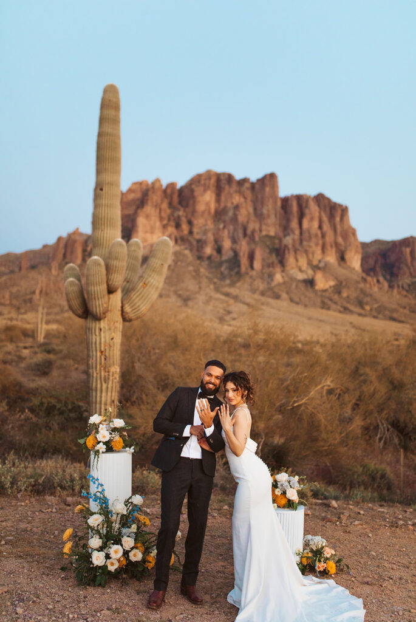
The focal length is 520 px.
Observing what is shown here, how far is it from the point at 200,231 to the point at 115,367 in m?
70.3

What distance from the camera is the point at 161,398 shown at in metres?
11.6

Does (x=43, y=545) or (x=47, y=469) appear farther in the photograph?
(x=47, y=469)

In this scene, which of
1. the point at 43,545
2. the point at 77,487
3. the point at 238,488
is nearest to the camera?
the point at 238,488

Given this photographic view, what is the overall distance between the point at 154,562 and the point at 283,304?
48954 mm

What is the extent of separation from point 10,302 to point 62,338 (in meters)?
24.6

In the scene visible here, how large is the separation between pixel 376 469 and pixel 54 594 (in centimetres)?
742

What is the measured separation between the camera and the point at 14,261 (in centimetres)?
6228

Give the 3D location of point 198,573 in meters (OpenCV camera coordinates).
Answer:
(-0.08, 2.09, 4.16)

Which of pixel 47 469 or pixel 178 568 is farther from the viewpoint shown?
pixel 47 469

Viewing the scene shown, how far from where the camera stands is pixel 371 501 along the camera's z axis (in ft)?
25.7

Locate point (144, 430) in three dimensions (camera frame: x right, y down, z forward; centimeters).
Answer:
(-135, 253, 1105)

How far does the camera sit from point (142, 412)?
11805 mm

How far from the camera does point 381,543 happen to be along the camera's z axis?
561cm

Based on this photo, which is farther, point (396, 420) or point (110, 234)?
point (396, 420)

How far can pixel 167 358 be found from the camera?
14.2 metres

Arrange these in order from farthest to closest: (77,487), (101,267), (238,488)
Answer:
(101,267)
(77,487)
(238,488)

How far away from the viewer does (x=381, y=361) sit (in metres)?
14.4

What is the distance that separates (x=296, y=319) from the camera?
4378 centimetres

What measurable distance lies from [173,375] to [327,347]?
15.1 feet

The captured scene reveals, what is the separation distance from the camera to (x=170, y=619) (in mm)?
3555

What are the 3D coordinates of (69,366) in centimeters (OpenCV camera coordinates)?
(-462, 186, 1741)

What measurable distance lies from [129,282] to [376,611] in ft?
22.9
